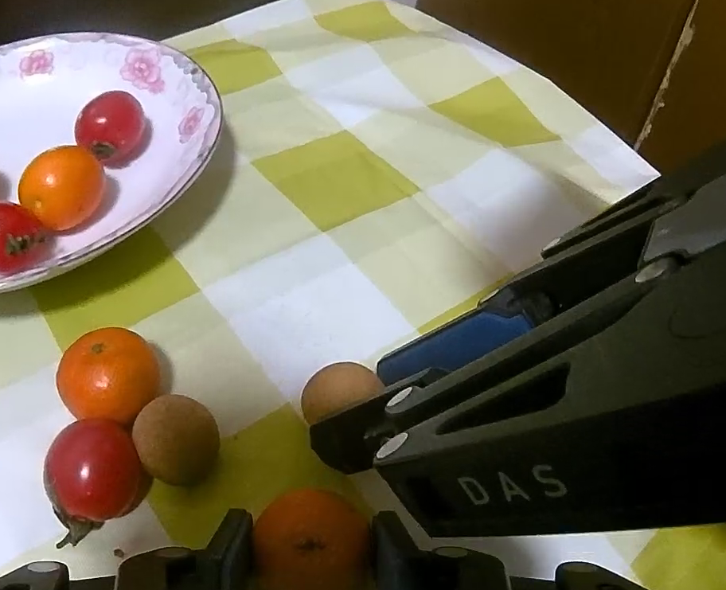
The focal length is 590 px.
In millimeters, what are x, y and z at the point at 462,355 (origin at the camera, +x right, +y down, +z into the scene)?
(29, 17, 168)

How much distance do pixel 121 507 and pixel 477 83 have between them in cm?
30.2

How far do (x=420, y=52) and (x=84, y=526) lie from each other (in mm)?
321

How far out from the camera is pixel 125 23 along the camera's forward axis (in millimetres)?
311

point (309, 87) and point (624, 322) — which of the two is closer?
point (624, 322)

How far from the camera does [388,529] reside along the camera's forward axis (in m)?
0.124

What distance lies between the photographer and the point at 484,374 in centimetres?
11.0

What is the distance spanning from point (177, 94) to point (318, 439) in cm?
18.4

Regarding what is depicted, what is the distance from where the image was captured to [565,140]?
0.327m

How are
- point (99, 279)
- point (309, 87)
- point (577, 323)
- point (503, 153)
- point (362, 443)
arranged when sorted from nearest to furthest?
1. point (577, 323)
2. point (362, 443)
3. point (99, 279)
4. point (503, 153)
5. point (309, 87)

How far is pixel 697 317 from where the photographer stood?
2.86 inches

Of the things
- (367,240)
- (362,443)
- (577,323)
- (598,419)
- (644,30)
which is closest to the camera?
(598,419)

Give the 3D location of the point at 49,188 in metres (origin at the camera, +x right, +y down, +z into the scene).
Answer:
(-0.116, -0.044, 0.200)

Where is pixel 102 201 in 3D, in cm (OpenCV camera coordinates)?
(-10.9, -4.3, 23.4)

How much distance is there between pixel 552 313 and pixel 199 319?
0.404ft

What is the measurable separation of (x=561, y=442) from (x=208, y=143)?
0.622ft

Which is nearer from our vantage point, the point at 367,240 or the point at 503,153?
the point at 367,240

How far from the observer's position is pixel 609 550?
0.575 ft

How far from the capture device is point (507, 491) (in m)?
0.087

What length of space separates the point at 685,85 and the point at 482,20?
0.347 meters

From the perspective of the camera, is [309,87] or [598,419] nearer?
[598,419]

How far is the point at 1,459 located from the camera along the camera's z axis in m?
0.160

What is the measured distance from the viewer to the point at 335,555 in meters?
0.131
